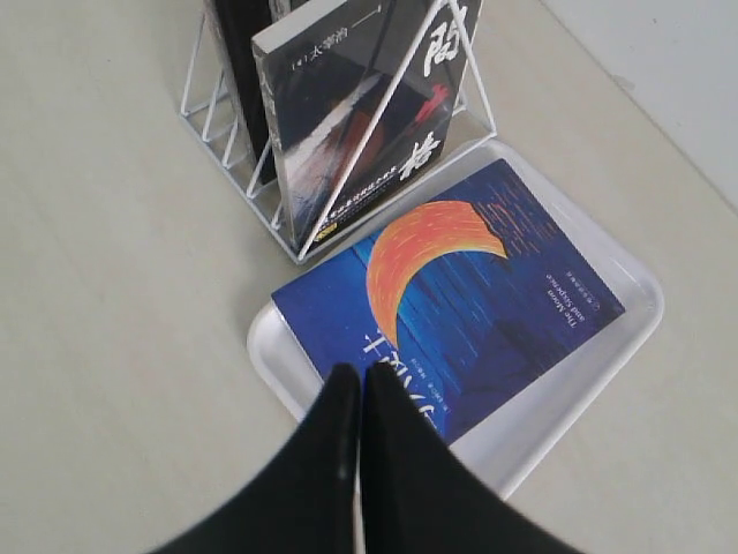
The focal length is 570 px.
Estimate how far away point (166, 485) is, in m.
0.354
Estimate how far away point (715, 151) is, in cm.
45.6
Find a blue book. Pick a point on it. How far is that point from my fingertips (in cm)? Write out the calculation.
Where the fingertips would meet: at (364, 405), depth ~ 12.0 cm
Blue book: at (454, 296), depth ~ 39.8 cm
Ahead = object depth - fingertip depth = 39.8 - 12.0 = 27.8 cm
Right of the fingertips ~ 6.2 cm
Down from the fingertips ~ -0.3 cm
Distance = sqrt(ahead**2 + right**2 + down**2) = sqrt(27.8**2 + 6.2**2 + (-0.3)**2) = 28.5 cm
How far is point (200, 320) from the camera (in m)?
0.394
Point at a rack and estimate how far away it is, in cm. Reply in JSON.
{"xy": [318, 223], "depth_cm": 37.2}
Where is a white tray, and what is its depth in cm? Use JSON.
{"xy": [605, 352], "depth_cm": 40.6}
